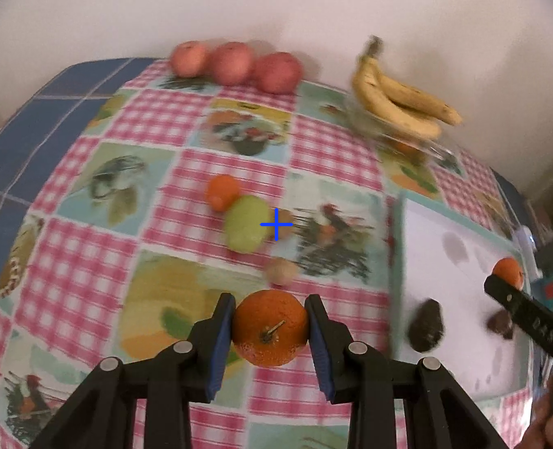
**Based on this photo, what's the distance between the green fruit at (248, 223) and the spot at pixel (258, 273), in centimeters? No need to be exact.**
5 cm

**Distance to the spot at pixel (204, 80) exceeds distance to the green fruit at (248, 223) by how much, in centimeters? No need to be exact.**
17 cm

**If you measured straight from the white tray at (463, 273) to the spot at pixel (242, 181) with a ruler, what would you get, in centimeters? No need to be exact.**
31 cm

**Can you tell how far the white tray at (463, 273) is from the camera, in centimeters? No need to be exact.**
26 cm

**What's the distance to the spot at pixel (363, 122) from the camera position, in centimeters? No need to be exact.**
32 cm

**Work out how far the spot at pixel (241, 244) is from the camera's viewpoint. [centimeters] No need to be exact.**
20 cm

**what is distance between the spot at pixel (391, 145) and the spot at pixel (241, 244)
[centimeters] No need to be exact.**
30 cm

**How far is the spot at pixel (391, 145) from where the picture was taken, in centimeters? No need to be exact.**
36 cm

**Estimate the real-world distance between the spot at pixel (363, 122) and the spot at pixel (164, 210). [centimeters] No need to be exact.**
28 cm

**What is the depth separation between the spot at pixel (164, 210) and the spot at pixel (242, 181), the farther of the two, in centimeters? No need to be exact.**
4 cm

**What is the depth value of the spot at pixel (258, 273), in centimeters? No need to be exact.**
22 cm

